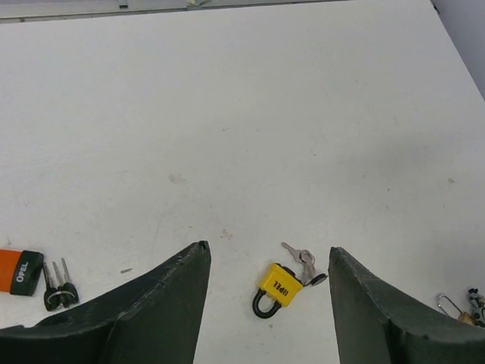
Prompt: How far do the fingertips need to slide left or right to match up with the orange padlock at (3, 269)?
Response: Left 277mm

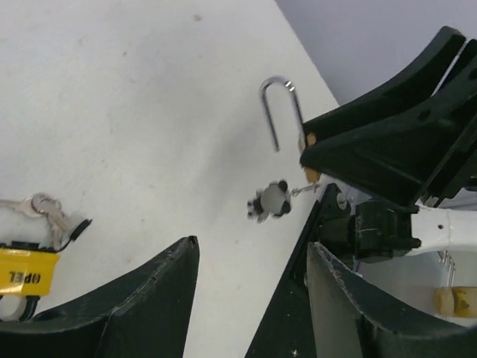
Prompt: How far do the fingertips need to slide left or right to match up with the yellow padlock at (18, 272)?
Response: Left 180mm

